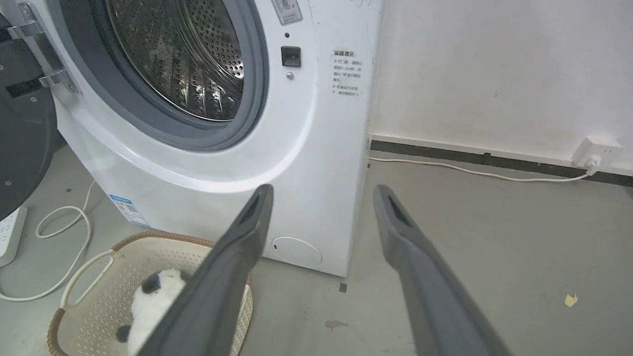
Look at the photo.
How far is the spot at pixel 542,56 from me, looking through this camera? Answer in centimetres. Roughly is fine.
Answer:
62 centimetres.
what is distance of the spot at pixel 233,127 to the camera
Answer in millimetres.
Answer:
374 millimetres.
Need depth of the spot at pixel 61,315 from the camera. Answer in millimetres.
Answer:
384 millimetres.
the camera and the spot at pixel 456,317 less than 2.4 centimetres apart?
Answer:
No.
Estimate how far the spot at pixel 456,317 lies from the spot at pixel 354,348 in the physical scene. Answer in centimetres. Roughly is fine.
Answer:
52 centimetres.
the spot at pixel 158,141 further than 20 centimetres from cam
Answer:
Yes.
